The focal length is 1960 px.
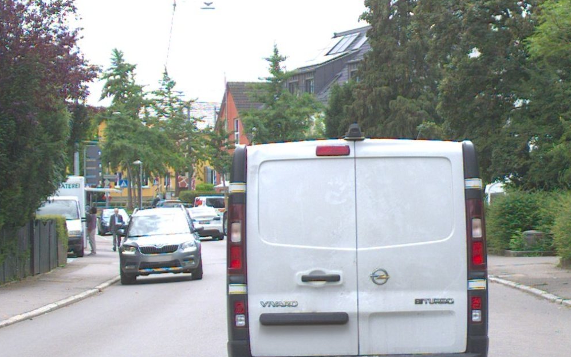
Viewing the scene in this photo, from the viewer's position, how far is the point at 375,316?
13.2 m

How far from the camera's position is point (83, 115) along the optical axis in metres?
42.2

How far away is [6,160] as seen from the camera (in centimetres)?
3858

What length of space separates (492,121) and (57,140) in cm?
1974

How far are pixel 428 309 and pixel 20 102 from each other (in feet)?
86.4

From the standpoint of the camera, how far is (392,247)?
1319cm

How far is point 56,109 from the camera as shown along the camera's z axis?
139ft

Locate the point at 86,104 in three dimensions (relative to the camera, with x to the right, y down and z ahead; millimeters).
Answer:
(-4117, -1522, 40769)

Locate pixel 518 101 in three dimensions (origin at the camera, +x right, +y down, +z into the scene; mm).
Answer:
(7144, -2350, 60215)

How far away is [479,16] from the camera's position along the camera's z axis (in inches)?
2220

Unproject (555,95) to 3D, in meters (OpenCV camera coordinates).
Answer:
(7.65, -2.33, 55.46)

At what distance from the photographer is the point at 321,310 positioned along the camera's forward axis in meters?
13.2

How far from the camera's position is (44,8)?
39259mm

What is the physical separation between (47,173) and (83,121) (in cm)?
188

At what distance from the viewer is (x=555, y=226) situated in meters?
52.8

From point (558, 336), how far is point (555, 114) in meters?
34.0
